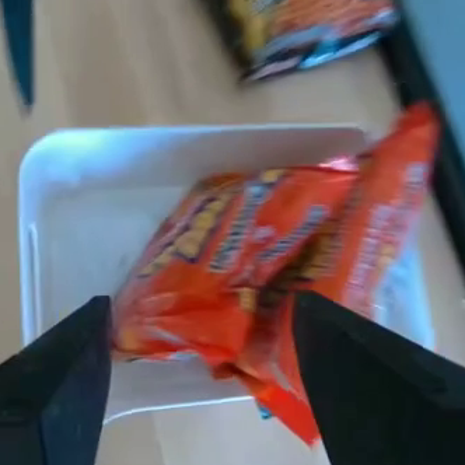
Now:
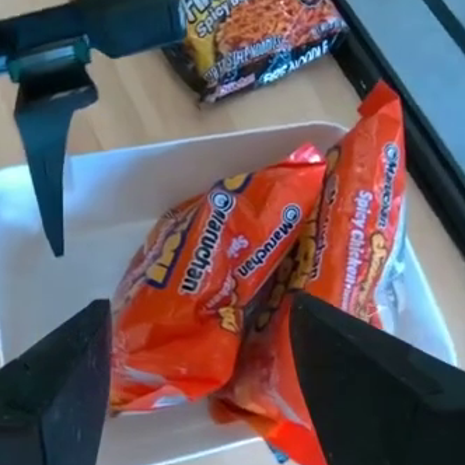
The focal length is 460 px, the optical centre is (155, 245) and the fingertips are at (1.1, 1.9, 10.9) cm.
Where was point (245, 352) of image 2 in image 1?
[254, 324]
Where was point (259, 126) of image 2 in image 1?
[297, 119]
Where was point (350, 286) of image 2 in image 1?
[356, 286]
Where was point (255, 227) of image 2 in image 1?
[282, 220]
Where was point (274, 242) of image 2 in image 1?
[296, 236]
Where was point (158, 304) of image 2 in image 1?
[187, 277]
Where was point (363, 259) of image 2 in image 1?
[371, 264]
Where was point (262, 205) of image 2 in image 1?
[291, 202]
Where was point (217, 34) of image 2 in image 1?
[269, 15]
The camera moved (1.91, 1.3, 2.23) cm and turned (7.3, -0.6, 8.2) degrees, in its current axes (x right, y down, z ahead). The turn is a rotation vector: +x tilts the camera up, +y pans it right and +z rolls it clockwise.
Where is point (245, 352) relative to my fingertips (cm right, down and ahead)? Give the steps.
Match in image 1: (254, 324)
Lens distortion: small
Without the rotation = (254, 324) rotated by (-7.3, 0.6, -8.2) degrees = (277, 370)
Parallax in x = 277 - 245 = 32 px
Pixels from centre = 277 - 155 = 122 px
Depth = (focal length * move right - pixels from centre * move ahead) / parallax = (460 * 1.91 - 122 * 2.23) / 32 = (878.6 - 272.06) / 32 = 606.54 / 32 = 19.0 cm
Right of the camera = (x - centre x) * depth / focal length = (245 - 155) * 19.0 / 460 = 3.7 cm
Down from the camera = (y - centre y) * depth / focal length = (352 - 245) * 19.0 / 460 = 4.4 cm
From the fingertips = (right, down, depth) - fingertips = (3.7, 4.4, 19.0) - (1.1, 1.9, 10.9) = (2.6, 2.5, 8.1) cm
Between the fingers? no
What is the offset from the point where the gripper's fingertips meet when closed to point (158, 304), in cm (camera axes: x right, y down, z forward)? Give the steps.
Match in image 1: (187, 277)
Lens distortion: small
Without the rotation = (187, 277) rotated by (-7.3, 0.6, -8.2) degrees = (201, 331)
Parallax in x = 201 - 158 = 43 px
Pixels from centre = 201 - 155 = 46 px
Depth = (focal length * move right - pixels from centre * move ahead) / parallax = (460 * 1.91 - 46 * 2.23) / 43 = (878.6 - 102.58) / 43 = 776.02 / 43 = 18.0 cm
Right of the camera = (x - centre x) * depth / focal length = (158 - 155) * 18.0 / 460 = 0.1 cm
Down from the camera = (y - centre y) * depth / focal length = (304 - 245) * 18.0 / 460 = 2.3 cm
From the fingertips = (right, down, depth) - fingertips = (0.1, 2.3, 18.0) - (1.1, 1.9, 10.9) = (-1.0, 0.4, 7.1) cm
Between the fingers? no
